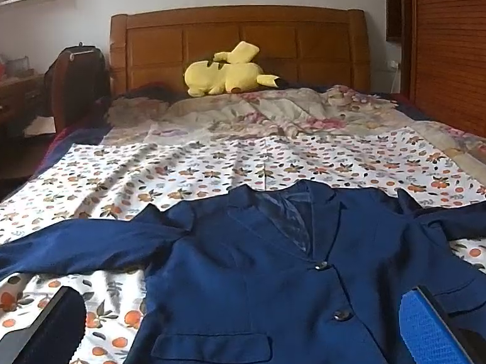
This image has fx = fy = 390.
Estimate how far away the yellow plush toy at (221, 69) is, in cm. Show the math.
Physical span ≈ 38.0 cm
Opposite edges: (184, 75), (257, 64)
Span in pixels = sqrt((257 - 184)^2 + (75 - 64)^2) = 74 px
Depth = focal length * physical span / span in pixels = 390 * 38.0 / 74 = 200.3 cm
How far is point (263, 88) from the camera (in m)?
1.94
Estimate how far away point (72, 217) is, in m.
0.72
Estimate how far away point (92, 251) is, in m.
0.59
